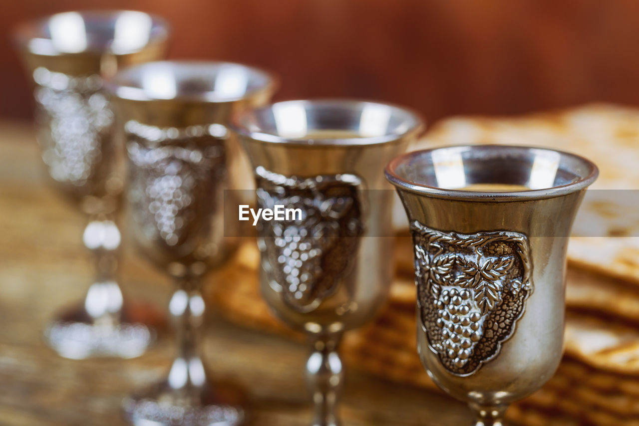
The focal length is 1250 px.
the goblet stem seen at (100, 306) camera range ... 48.5 cm
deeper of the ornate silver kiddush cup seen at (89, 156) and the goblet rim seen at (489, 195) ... the ornate silver kiddush cup
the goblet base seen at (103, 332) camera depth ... 46.9 cm
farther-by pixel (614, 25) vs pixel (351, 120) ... 21.9 cm
